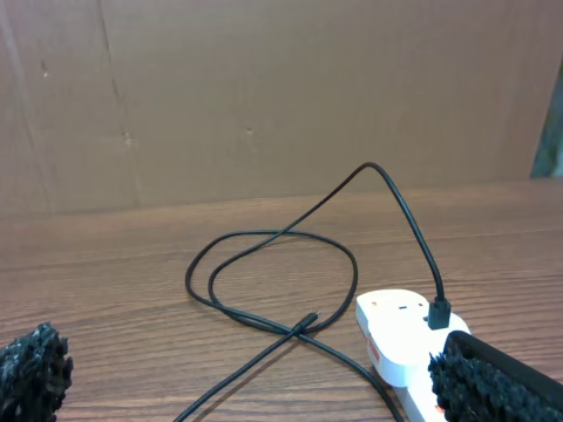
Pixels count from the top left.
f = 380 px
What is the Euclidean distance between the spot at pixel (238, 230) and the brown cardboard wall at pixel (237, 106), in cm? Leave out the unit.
19
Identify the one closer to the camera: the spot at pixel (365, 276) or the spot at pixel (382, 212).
spot at pixel (365, 276)
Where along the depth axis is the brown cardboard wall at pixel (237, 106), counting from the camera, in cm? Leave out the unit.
58
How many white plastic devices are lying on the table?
There is one white plastic device on the table.
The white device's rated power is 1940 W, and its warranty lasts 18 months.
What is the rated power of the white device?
1940 W
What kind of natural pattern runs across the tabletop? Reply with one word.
Grain
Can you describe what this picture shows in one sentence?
Dark gripper fingers are near a white device and looping black cables on a wooden table, with a plain tan panel behind.
